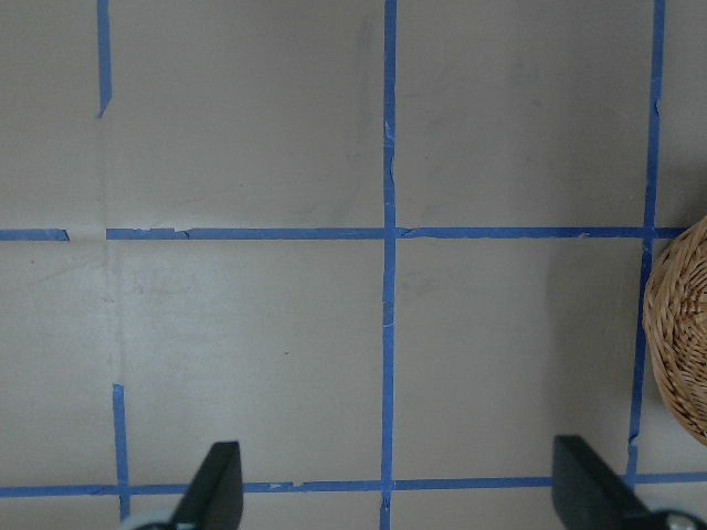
How far is the point at (456, 97) from me, looking through this camera?
Answer:
44.8 cm
i need the depth for the point at (39, 337)
Answer:
45.9 cm
Give me the depth of the point at (6, 177).
Answer:
44.1 cm
Estimate how far from the lens the point at (683, 129) is.
Answer:
45.9 cm
Camera-to-point at (305, 510) range?
Answer:
48.7 cm
Tell me the distance between the camera and the point at (196, 99).
Answer:
43.9 cm
